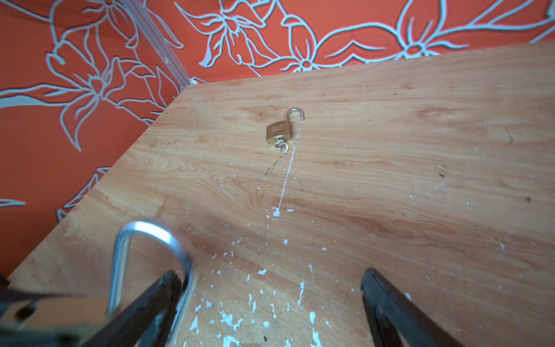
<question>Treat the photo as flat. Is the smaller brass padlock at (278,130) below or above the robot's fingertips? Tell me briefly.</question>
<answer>In the photo, the smaller brass padlock at (278,130) is above the robot's fingertips.</answer>
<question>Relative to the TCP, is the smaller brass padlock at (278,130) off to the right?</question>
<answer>Yes</answer>
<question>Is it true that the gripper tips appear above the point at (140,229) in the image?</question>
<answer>No.</answer>
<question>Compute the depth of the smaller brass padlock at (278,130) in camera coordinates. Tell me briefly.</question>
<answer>About 37 cm.</answer>
